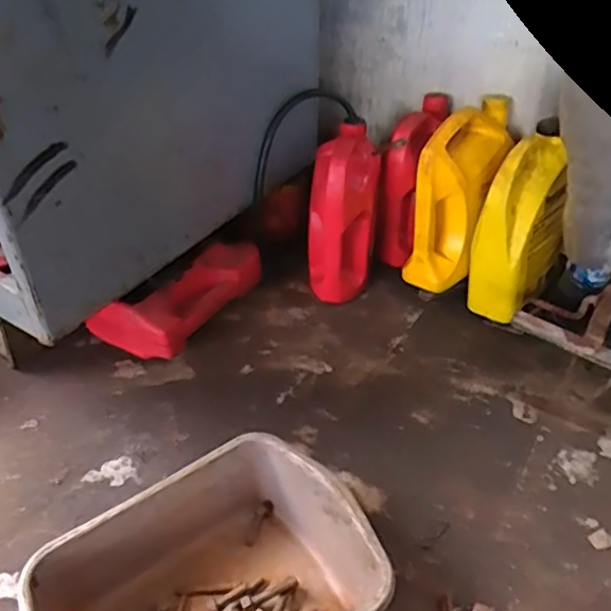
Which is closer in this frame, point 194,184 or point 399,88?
point 194,184

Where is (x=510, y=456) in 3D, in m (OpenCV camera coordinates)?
(0.287, 0.211, 0.866)

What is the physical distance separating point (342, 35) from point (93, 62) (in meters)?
0.54

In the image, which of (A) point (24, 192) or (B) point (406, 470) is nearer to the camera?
(A) point (24, 192)

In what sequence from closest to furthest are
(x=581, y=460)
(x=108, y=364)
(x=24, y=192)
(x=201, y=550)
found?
(x=24, y=192) < (x=201, y=550) < (x=581, y=460) < (x=108, y=364)

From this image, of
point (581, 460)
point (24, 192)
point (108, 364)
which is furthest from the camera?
point (108, 364)

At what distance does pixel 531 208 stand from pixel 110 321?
27.27 inches

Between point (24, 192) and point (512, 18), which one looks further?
point (512, 18)

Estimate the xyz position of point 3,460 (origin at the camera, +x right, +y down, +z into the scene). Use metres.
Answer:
(-0.411, 0.212, 0.844)

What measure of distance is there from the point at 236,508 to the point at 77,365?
0.38 m

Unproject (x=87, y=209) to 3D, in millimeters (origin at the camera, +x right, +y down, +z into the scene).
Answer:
(-260, -114, 738)

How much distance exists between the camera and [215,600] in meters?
0.71

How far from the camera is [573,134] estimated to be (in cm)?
79.7

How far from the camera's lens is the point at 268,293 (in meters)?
1.12

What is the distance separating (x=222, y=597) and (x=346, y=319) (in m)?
0.49

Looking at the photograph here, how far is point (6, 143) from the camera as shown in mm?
598

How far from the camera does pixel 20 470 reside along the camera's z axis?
0.83m

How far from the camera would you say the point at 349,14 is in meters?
1.01

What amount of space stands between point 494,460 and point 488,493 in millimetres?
52

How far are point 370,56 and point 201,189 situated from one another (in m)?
0.40

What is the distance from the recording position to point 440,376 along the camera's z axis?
973mm

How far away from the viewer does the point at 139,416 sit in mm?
925

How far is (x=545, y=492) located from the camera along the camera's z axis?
0.82m
